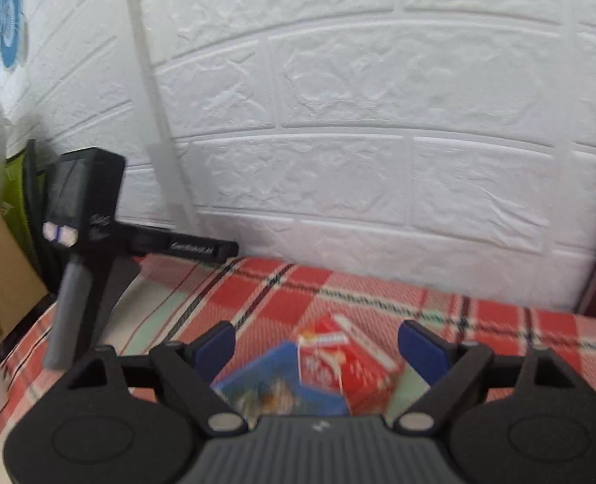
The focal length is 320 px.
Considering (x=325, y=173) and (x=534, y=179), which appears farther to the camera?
(x=325, y=173)

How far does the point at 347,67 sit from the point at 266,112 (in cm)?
7.3

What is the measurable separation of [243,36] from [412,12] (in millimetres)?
119

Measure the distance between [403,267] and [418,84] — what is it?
0.141 m

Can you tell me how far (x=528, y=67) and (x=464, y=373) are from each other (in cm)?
16.6

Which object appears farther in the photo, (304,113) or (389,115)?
(304,113)

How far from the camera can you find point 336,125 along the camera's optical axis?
0.689 feet

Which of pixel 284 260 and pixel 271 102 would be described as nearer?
pixel 271 102

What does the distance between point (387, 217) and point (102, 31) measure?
358mm

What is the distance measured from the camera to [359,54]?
0.174 m

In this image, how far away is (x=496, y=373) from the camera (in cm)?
7.3

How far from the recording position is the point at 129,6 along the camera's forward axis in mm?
219

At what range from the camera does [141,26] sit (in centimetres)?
22.8

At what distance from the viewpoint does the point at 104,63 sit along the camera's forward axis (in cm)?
27.9

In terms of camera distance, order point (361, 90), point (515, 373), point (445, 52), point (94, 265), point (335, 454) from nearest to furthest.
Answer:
point (335, 454), point (515, 373), point (445, 52), point (361, 90), point (94, 265)

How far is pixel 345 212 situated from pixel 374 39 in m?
0.130

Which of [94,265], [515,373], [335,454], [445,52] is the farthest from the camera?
[94,265]

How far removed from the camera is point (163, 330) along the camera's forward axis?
0.251m

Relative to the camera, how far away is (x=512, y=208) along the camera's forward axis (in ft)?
0.581

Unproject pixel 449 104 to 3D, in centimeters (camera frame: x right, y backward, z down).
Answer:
(8.8, -16.5, -8.3)

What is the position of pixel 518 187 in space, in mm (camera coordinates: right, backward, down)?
(137, -168, -36)

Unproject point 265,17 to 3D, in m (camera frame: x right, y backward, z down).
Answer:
(-0.025, -0.184, -0.154)

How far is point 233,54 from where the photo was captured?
0.693ft
